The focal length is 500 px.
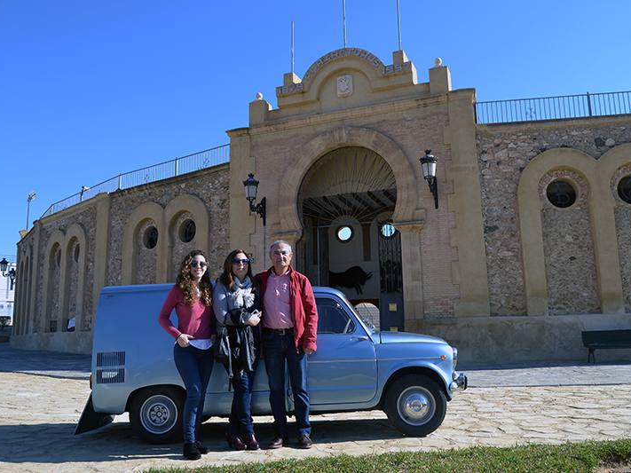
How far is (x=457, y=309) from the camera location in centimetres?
1325

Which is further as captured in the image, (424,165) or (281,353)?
(424,165)

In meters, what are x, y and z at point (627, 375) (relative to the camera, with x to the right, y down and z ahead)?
(6.06, 2.70, 9.47)

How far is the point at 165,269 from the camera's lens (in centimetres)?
1783

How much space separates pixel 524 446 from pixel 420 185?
1033cm

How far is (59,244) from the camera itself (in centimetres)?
2356

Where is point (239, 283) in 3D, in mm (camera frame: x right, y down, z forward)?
(-823, 508, 5400)

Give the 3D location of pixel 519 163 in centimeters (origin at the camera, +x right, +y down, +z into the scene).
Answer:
(570, -203, 1370)

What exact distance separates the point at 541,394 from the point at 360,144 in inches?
364

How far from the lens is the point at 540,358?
41.7ft

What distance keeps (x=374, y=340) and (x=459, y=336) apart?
8.18m

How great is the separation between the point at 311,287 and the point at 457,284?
8841 millimetres

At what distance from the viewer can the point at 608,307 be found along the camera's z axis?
497 inches

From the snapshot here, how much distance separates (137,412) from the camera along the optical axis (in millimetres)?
5561

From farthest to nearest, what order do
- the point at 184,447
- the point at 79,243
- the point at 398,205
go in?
the point at 79,243 > the point at 398,205 > the point at 184,447

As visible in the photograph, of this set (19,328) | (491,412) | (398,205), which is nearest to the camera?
(491,412)

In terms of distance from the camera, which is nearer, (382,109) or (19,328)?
(382,109)

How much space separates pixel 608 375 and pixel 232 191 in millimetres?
11718

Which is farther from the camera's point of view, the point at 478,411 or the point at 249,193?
the point at 249,193

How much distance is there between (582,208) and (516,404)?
325 inches

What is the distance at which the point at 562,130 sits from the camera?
13.6 m

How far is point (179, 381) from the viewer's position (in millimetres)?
5542

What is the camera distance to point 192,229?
1802 cm
